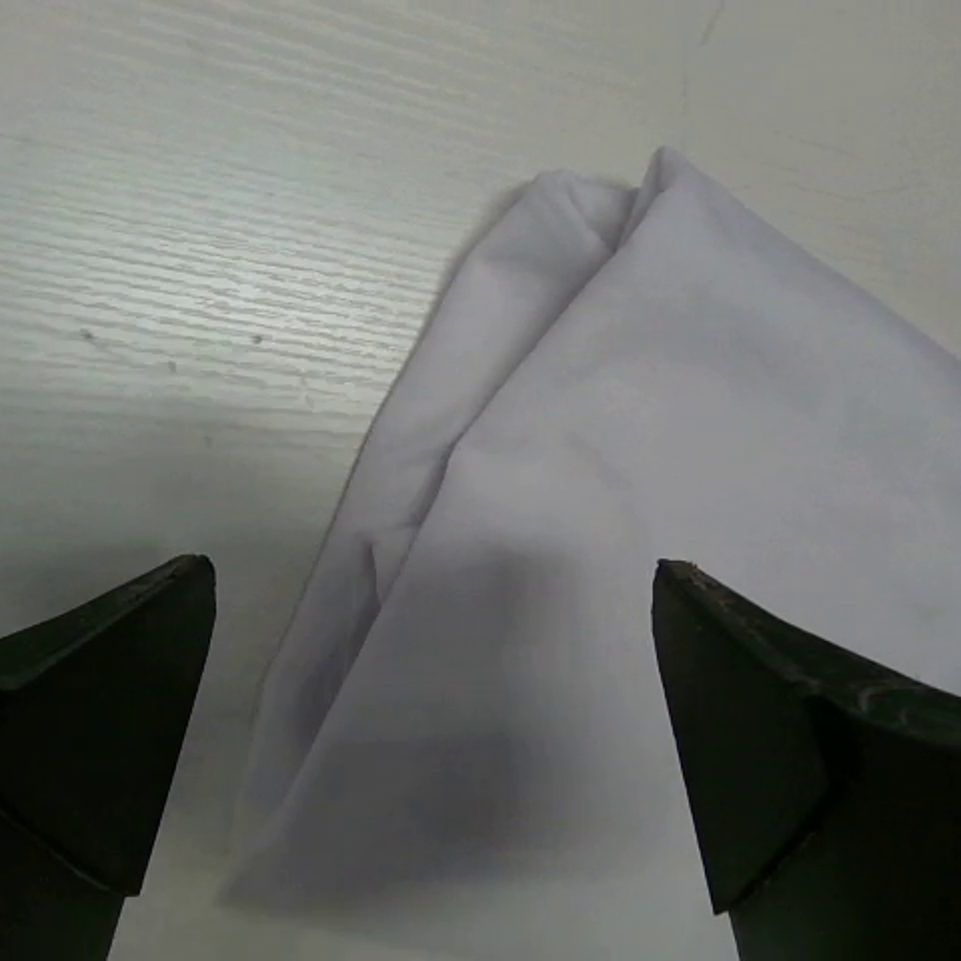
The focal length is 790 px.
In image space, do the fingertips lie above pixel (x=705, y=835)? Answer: yes
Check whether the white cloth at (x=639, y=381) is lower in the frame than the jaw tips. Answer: no
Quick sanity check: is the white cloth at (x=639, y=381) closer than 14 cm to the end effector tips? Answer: yes
